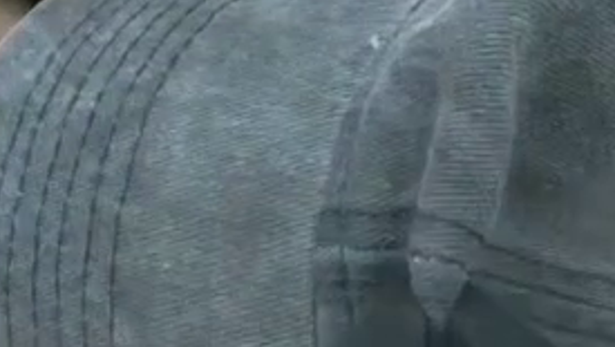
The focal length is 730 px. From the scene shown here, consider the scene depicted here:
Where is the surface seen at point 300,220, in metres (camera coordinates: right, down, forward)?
(-0.001, 0.007, 0.108)

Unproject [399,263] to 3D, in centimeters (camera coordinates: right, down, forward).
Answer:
(1.3, 1.3, 10.2)

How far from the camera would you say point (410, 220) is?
103mm

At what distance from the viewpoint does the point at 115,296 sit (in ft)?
0.369

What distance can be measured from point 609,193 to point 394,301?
0.039 meters

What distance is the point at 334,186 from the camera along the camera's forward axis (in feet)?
0.353

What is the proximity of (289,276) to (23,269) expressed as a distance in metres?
0.042

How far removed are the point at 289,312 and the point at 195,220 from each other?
0.020 meters

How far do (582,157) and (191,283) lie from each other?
61 millimetres

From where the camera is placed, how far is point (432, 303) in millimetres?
97

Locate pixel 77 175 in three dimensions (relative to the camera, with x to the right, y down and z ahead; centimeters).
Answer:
(-3.6, 0.0, 11.7)

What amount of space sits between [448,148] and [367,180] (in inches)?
0.49

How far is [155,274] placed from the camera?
11.2cm

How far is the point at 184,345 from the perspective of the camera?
0.360 feet

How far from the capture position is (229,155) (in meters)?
0.113

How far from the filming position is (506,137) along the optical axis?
0.331 feet

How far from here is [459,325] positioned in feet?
0.293

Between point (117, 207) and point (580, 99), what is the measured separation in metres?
0.072
